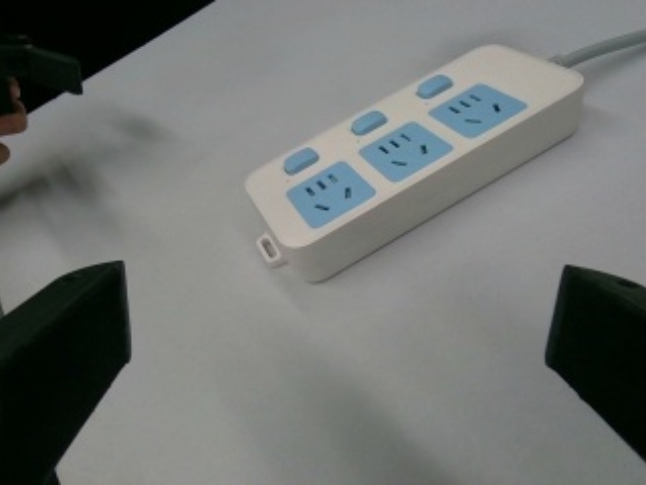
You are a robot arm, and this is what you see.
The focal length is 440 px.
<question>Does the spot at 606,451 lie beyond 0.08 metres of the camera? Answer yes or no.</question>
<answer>yes</answer>
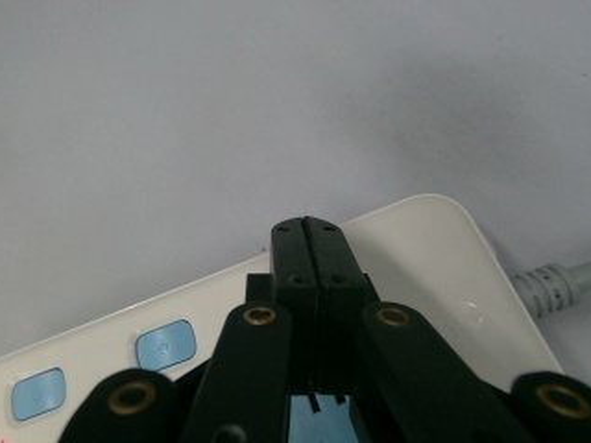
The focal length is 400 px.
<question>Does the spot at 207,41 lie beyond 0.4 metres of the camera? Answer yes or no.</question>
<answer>no</answer>
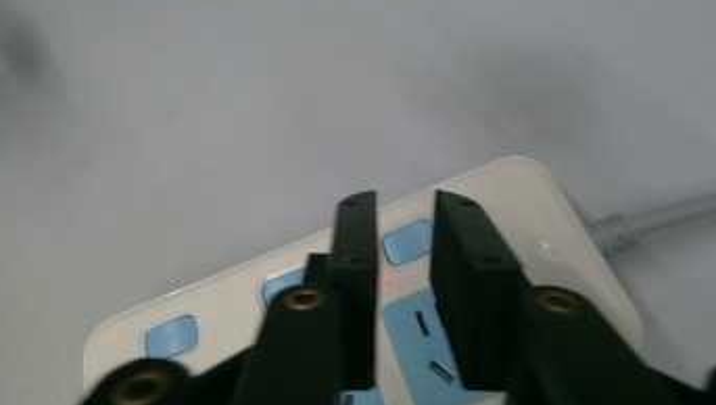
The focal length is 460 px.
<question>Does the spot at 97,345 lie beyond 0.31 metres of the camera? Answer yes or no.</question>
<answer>no</answer>
